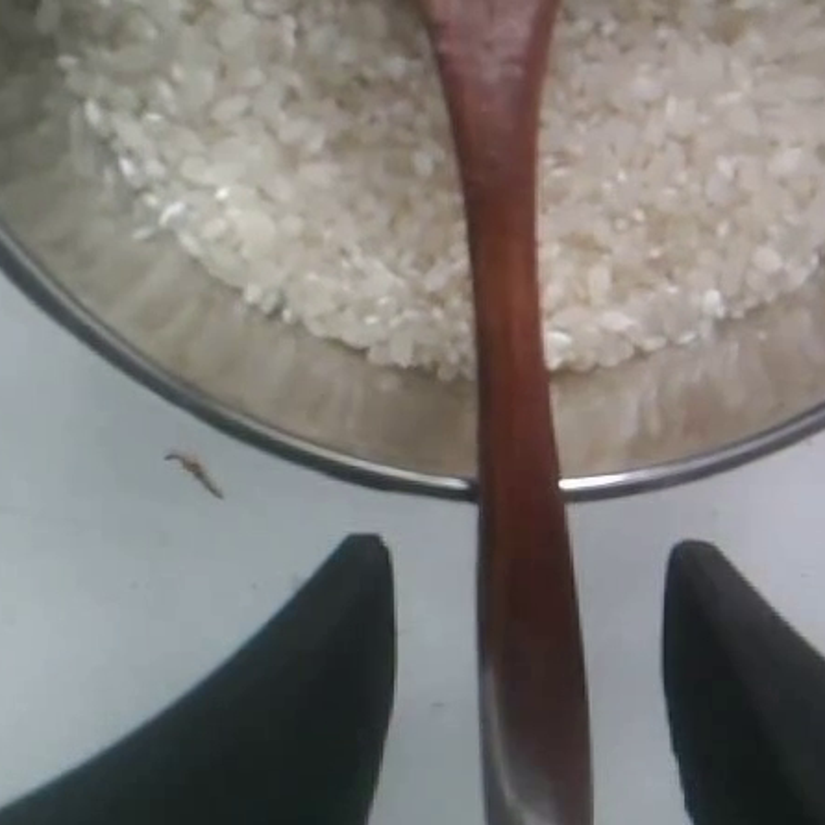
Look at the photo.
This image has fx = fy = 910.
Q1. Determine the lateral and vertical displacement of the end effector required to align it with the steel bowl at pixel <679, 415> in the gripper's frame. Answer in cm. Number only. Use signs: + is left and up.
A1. (-2.2, 2.5)

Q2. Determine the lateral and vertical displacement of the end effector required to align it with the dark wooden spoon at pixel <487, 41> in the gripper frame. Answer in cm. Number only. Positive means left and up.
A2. (0.4, 7.4)

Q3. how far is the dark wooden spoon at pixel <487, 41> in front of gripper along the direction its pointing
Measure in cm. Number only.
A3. 0.5

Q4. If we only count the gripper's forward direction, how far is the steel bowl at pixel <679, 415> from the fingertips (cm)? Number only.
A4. 1.9

